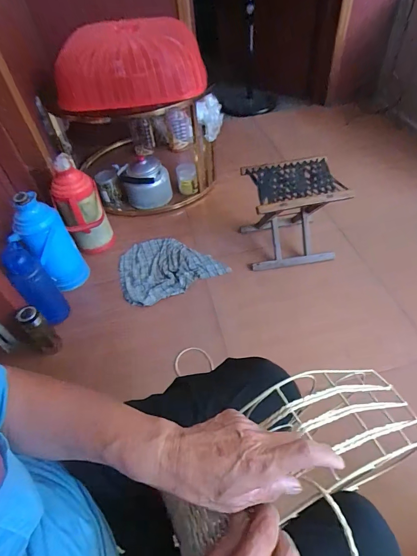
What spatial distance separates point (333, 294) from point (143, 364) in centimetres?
66.4

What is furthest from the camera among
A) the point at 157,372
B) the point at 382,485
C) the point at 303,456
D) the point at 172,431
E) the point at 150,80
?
the point at 150,80

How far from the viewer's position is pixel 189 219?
141.9cm

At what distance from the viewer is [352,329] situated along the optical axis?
1022 mm

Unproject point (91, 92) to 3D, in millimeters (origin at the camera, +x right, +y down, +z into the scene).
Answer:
(-443, -701, 1220)

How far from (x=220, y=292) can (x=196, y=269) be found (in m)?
0.134

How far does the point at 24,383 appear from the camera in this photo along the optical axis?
38.5 cm

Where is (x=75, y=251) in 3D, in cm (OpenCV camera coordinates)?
(-46.4, -9.1, 112.4)

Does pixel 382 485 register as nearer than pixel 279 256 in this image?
Yes

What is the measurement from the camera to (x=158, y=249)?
49.93 inches

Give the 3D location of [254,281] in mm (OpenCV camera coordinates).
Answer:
(168, 14, 1167)

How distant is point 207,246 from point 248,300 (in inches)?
12.90

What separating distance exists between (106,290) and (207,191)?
0.636 meters

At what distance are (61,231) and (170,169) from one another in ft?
2.387

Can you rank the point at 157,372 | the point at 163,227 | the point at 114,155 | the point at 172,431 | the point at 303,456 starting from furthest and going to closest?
the point at 114,155 → the point at 163,227 → the point at 157,372 → the point at 172,431 → the point at 303,456

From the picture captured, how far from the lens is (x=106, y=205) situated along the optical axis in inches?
55.62

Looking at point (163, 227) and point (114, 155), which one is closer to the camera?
point (163, 227)

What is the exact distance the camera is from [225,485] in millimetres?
293

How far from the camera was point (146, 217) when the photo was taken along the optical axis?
4.639ft

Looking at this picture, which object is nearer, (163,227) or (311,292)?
(311,292)

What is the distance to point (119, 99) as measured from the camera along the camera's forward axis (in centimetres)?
119.7

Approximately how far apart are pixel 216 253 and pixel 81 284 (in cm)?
53.4

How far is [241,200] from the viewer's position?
1378 mm
